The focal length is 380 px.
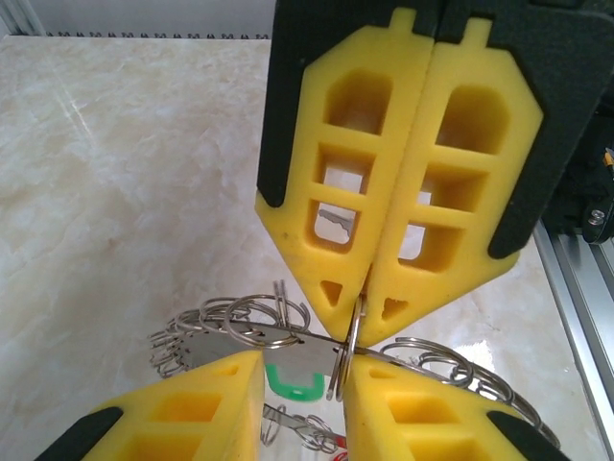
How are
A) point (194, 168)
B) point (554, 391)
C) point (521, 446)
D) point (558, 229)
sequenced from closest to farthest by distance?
point (521, 446) → point (554, 391) → point (558, 229) → point (194, 168)

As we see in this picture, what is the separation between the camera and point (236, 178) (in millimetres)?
371

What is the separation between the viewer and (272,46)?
6.7 centimetres

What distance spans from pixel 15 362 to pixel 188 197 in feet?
0.60

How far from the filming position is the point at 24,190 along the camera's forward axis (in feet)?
1.22

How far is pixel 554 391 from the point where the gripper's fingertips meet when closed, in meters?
0.23

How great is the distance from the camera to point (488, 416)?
62 mm

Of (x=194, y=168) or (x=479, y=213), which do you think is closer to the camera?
(x=479, y=213)

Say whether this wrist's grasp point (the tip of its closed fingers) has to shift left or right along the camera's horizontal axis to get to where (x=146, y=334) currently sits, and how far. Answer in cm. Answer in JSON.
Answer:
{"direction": "left", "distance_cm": 11.3}

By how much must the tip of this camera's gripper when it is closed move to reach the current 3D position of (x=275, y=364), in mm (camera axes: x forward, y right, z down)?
(15, -8, 3)

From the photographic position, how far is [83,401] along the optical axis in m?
0.24

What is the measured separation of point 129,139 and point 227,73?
0.16m

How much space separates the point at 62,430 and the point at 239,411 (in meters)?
0.24

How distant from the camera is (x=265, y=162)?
0.245 feet

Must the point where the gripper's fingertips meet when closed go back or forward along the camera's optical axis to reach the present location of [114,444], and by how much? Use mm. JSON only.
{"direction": "back", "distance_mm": 39}

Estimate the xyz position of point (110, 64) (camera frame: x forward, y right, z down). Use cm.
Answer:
(52.4, -26.6, -23.6)

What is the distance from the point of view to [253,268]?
30.5 cm

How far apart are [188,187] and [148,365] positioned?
0.17 meters

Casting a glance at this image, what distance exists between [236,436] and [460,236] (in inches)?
2.14

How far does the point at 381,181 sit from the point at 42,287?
12.77 inches

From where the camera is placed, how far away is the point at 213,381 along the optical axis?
0.243 feet

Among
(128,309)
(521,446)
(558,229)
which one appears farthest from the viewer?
(558,229)

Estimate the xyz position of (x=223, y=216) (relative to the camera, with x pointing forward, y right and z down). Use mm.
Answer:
(341, -70, -15)

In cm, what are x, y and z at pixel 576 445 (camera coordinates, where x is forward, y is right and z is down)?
(22.0, 16.2, 12.4)

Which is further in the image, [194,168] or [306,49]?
[194,168]

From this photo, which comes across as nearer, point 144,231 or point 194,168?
point 144,231

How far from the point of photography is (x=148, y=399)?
6.7 cm
